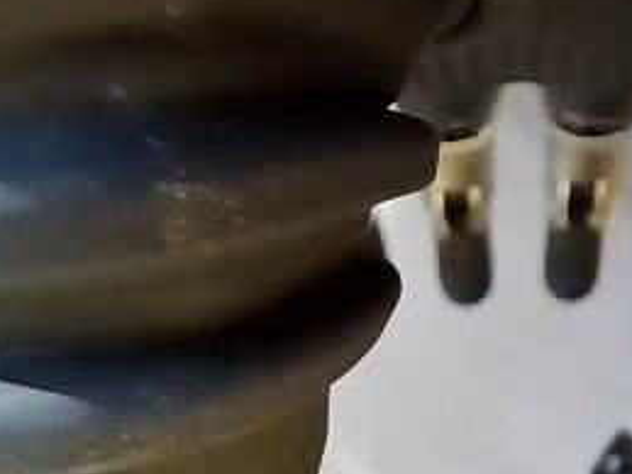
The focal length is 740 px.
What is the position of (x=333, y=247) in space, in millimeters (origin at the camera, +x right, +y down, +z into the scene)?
(2, 1, 69)

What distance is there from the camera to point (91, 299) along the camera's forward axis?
0.194 feet

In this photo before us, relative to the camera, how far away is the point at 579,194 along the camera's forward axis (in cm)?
14.7

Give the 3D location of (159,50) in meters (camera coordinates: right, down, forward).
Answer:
(-0.010, -0.012, 0.054)

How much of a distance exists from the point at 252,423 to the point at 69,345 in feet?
0.050

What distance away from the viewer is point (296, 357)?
6.5cm

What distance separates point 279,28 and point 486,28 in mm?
31

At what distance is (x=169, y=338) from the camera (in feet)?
0.204

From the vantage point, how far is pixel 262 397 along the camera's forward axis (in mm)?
63

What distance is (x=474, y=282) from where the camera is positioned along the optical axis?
0.165 m

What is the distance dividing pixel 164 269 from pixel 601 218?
4.70 inches

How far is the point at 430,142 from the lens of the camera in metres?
0.073

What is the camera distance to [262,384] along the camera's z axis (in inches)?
2.49

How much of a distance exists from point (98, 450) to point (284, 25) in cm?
3.4

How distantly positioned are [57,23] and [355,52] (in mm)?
21

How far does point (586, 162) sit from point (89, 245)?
0.106m

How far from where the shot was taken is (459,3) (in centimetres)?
7.2

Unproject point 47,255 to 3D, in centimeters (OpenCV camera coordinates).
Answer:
(-1.7, 0.2, 5.5)
